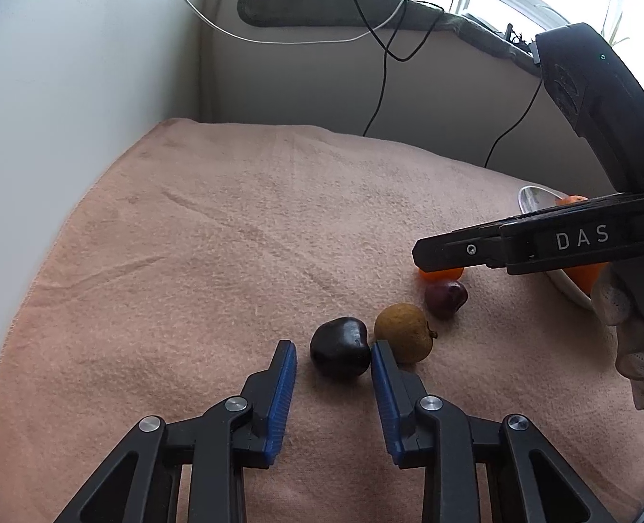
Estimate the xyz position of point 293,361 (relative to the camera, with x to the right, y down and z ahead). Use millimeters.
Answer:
(-11, 39, 109)

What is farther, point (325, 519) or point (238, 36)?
point (238, 36)

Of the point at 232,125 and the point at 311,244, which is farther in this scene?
the point at 232,125

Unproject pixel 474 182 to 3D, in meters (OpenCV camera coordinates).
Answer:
(0.170, -0.090, 0.287)

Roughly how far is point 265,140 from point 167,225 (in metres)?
0.140

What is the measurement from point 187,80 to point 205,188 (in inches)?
9.82

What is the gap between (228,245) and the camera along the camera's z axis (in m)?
0.167

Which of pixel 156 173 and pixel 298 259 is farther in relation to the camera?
pixel 156 173

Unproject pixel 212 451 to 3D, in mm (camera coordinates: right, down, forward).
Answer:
(-28, 46, 57)

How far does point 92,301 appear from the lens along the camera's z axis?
0.122 meters

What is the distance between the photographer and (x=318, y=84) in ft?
1.228

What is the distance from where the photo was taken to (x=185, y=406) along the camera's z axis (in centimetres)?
10.1

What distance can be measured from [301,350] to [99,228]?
15.8 cm

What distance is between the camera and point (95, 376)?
0.097 m

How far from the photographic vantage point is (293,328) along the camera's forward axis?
13.8 centimetres

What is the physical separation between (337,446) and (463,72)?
1.620 ft

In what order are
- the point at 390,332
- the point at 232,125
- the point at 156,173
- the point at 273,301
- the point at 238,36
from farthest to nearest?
the point at 238,36 → the point at 232,125 → the point at 156,173 → the point at 273,301 → the point at 390,332

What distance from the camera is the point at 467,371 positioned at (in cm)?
13.3

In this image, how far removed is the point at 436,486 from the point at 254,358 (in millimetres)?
96

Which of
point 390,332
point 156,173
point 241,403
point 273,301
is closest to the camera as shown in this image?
point 241,403

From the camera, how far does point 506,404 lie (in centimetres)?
12.0

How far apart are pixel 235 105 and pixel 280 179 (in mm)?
273

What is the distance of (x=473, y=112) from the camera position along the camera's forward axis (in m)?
0.393
